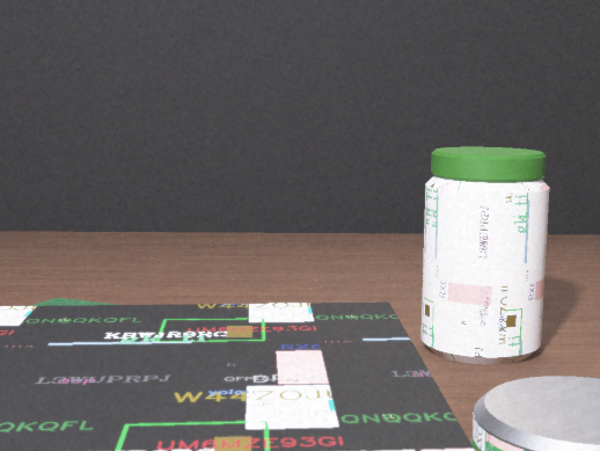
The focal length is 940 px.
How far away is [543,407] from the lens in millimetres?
358

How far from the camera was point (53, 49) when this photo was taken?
0.936 metres

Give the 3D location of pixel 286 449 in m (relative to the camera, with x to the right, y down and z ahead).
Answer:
(-0.004, 0.060, 0.250)

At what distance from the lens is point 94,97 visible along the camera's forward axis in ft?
3.095

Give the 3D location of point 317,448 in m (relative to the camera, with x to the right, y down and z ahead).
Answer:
(0.005, 0.060, 0.250)

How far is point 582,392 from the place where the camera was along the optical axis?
0.375 m

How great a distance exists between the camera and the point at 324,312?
39.4 cm

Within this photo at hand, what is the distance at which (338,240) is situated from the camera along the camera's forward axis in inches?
36.26

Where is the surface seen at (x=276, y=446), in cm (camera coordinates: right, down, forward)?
(-0.6, 6.0, 25.1)

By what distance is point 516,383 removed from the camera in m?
0.386

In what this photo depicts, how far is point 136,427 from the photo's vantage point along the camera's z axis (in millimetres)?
266

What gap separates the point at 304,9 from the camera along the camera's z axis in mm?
928
